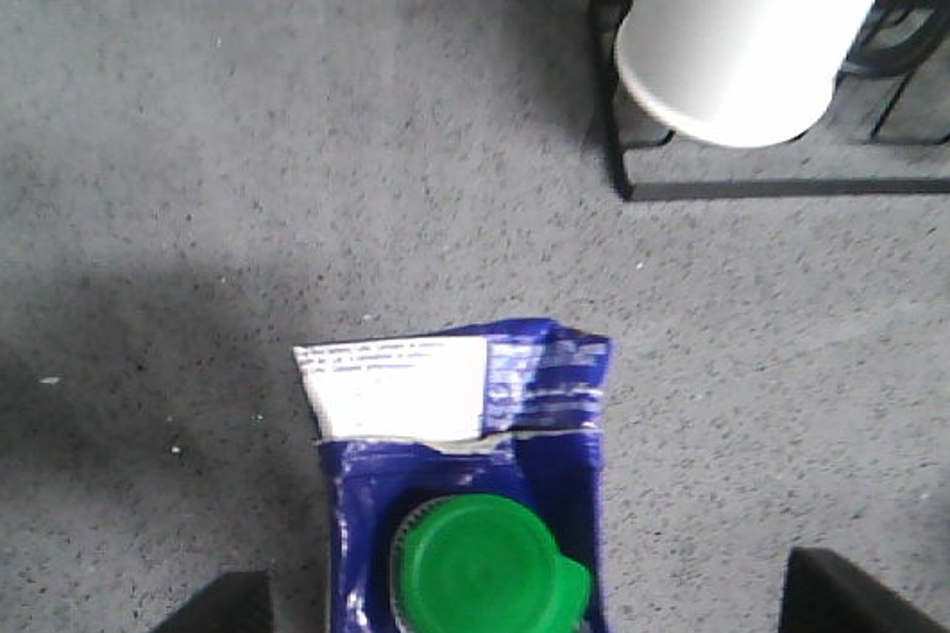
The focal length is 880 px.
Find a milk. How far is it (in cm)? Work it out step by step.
Pixel: (466, 523)
Opposite edges: (329, 535), (600, 515)
Apparent size = √((600 - 329)² + (535 - 515)²) = 272 px
Physical size ≈ 5.4 cm
Distance = focal length × physical size / apparent size = 880 × 5.4 / 272 = 17.5 cm
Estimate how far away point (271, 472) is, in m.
0.367
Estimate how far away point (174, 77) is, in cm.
43.3
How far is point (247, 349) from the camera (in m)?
0.386
